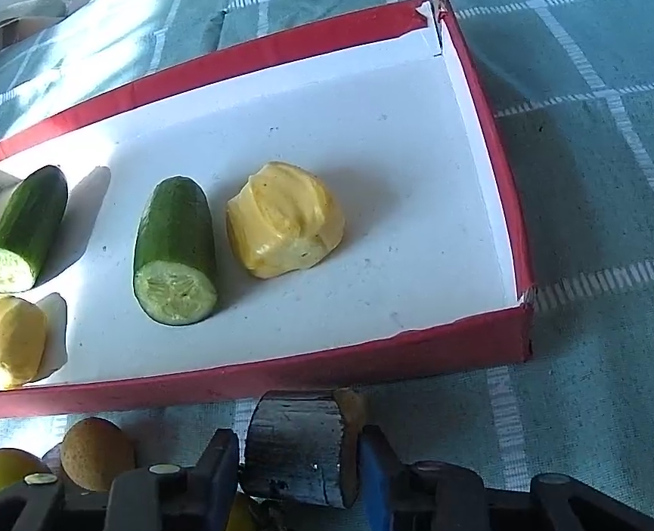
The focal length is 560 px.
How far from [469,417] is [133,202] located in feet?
0.663

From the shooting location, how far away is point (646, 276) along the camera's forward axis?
0.607 feet

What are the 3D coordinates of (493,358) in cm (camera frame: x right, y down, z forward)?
(5.4, 2.9, 17.5)

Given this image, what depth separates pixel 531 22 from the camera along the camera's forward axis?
29.9 centimetres

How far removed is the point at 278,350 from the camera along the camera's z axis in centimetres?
20.8

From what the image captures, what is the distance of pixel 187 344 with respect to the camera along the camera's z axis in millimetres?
221

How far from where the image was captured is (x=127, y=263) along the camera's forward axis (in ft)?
0.848

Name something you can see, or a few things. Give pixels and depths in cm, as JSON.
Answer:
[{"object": "tray", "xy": [226, 384], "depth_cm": 18.2}]

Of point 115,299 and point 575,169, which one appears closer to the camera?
point 575,169

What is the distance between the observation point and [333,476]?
140 millimetres

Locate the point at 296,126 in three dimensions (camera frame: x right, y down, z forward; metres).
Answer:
(-0.015, -0.071, 0.282)

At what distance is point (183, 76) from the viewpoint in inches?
11.82

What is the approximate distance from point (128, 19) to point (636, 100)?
43.2 cm

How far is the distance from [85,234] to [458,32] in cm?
21.2

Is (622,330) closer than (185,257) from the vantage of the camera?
Yes

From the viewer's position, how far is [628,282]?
0.610 feet

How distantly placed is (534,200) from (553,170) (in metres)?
0.020

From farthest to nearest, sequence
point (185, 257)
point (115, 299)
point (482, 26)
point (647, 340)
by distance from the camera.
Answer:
point (482, 26), point (115, 299), point (185, 257), point (647, 340)
